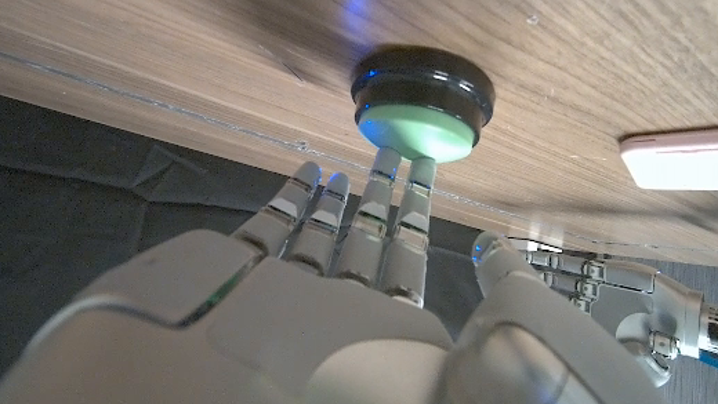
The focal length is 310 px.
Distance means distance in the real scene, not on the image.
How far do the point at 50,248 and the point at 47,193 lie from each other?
0.278 feet

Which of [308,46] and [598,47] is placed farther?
[308,46]

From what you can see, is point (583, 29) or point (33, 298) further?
point (33, 298)

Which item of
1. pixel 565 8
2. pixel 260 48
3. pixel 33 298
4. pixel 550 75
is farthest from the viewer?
pixel 33 298

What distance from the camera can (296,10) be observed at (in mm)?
111

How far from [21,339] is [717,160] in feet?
2.63

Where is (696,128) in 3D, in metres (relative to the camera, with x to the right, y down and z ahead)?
(0.144, -0.029, 0.123)

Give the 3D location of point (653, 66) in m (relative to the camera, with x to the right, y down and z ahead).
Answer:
(0.098, -0.041, 0.096)

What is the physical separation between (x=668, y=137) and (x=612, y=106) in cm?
3.4

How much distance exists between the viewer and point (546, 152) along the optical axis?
0.18 meters

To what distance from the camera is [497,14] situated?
0.09 metres

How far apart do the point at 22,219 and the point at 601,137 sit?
29.91 inches

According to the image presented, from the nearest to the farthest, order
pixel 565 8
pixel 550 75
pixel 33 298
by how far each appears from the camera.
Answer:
pixel 565 8 < pixel 550 75 < pixel 33 298

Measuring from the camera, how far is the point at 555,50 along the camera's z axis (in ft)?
0.33

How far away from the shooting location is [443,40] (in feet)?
0.35

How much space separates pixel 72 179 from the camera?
0.55 meters

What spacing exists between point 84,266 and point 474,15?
682 mm

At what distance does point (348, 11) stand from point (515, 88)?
0.240 feet

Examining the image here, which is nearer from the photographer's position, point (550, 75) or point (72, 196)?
point (550, 75)

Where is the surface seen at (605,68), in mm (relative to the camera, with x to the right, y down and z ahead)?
(86, -43, 102)

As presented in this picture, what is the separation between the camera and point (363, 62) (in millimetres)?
126

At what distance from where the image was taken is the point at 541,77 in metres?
0.11

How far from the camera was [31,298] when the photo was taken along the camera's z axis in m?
0.51
